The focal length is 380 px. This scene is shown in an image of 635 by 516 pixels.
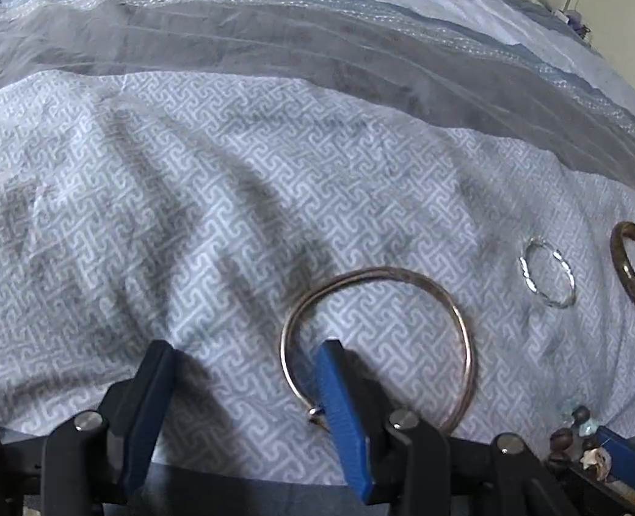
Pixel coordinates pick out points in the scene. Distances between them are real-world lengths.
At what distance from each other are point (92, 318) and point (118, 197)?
4.8 cm

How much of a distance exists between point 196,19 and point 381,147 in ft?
0.565

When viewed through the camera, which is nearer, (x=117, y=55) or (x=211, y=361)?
(x=211, y=361)

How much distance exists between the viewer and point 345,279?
5.05 inches

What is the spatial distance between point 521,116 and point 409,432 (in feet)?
0.838

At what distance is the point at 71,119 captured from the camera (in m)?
0.138

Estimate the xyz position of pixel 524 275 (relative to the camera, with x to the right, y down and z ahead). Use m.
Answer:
(0.096, 0.008, 0.154)

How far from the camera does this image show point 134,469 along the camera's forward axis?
6.2cm

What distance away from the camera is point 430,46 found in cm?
27.7

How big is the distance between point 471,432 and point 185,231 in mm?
119

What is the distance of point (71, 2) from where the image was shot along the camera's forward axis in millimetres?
229

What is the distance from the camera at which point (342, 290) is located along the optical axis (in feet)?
0.413

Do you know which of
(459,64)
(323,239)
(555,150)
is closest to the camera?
(323,239)

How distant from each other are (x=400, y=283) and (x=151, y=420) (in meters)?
0.094

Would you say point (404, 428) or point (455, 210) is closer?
point (404, 428)

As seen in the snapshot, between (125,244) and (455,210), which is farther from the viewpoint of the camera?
(455,210)

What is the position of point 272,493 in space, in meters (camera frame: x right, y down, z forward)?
(-0.009, 0.063, 0.085)

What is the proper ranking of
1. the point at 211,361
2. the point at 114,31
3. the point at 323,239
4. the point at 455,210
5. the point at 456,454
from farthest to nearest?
the point at 114,31 > the point at 455,210 > the point at 323,239 > the point at 211,361 > the point at 456,454

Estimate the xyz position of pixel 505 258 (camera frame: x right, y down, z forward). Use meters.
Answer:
(0.086, 0.001, 0.156)

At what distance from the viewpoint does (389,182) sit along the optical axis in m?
0.159

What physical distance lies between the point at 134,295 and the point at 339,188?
0.290ft

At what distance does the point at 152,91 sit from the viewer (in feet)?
0.530

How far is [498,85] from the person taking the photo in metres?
0.264
